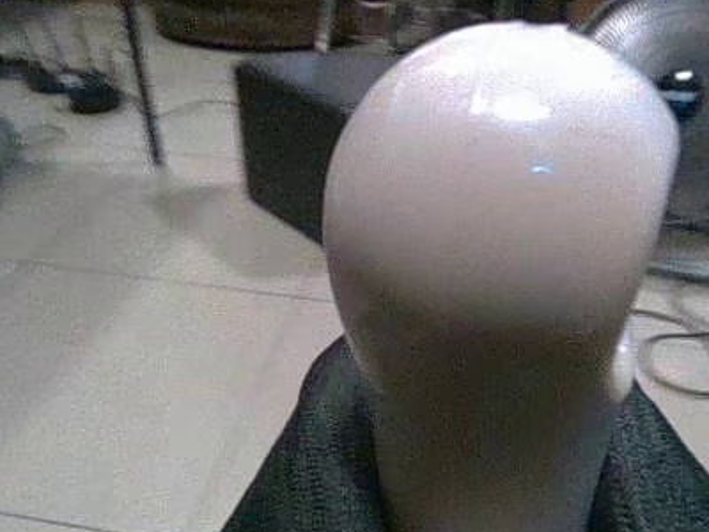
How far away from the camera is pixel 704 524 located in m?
0.058

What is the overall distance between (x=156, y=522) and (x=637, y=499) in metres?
0.869

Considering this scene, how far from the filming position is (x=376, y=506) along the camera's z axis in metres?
0.062

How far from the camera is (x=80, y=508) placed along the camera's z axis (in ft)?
2.829

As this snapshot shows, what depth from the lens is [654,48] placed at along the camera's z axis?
1175 mm

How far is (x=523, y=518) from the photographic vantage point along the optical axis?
0.058m

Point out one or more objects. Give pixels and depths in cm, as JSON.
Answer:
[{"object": "pale broom handle", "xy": [493, 281], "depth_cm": 5.5}]

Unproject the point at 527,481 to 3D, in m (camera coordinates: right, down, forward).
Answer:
(0.014, 0.017, 0.056)

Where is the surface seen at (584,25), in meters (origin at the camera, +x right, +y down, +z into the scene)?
(0.389, -0.405, 1.227)

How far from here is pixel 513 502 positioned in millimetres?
57

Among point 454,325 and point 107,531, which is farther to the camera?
point 107,531

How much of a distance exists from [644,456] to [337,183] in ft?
0.121

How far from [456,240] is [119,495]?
2.990ft

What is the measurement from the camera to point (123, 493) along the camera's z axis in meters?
0.875

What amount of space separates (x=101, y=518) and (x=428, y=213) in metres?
0.901

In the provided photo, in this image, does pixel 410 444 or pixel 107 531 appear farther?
pixel 107 531

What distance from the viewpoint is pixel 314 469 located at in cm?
6.3
